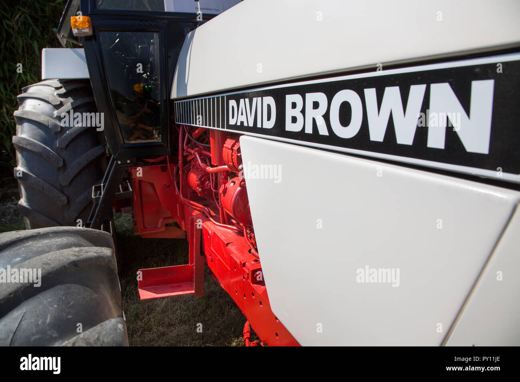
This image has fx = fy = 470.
**Question:** Could you tell me the width of the cab window glass @ <134, 83>, in metres?
**Answer:** 0.38 m

**Question:** Tell me the distance between the white painted panel @ <63, 63> and the cab window glass @ <134, 83>. I need it in metres.
**Answer:** 0.75 m

**Question:** Okay, and how long is the cab window glass @ <134, 83>, in metres?
**Answer:** 0.87 m

**Question:** Camera-to-white painted panel @ <63, 63> range, in metres?
**Answer:** 3.92 m

